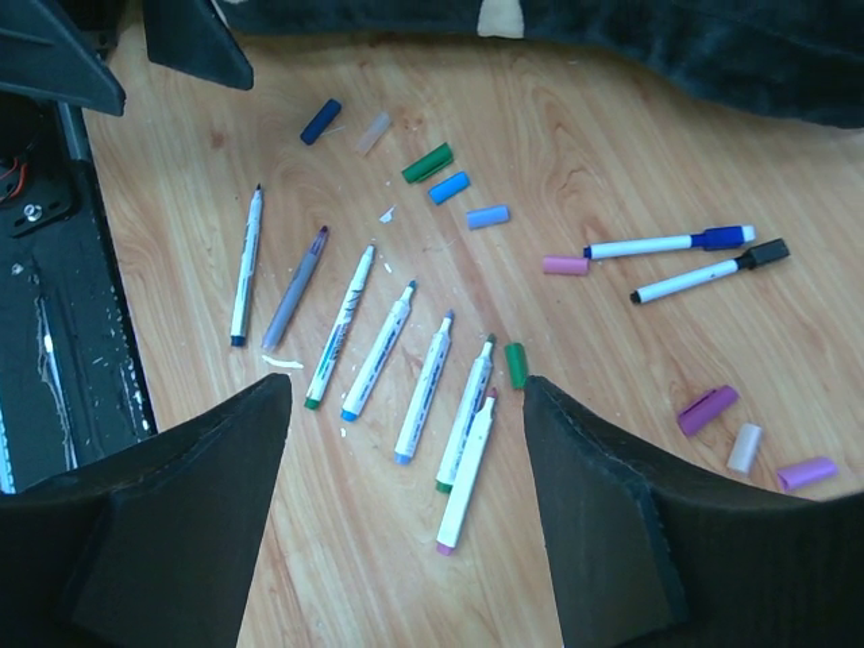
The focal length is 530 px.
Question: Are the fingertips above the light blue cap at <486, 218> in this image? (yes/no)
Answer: No.

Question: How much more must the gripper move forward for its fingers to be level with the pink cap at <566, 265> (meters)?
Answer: About 0.186 m.

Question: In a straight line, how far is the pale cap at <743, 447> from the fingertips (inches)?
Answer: About 10.8 in.

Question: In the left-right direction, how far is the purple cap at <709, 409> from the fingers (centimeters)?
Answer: 18.5 cm right.

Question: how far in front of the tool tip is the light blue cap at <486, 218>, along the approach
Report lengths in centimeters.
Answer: About 22.6 cm.

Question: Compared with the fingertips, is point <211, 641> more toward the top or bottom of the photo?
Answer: Bottom.

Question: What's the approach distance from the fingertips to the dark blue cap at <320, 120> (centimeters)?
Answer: About 32.1 cm.

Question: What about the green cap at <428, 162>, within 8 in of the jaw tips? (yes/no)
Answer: No.

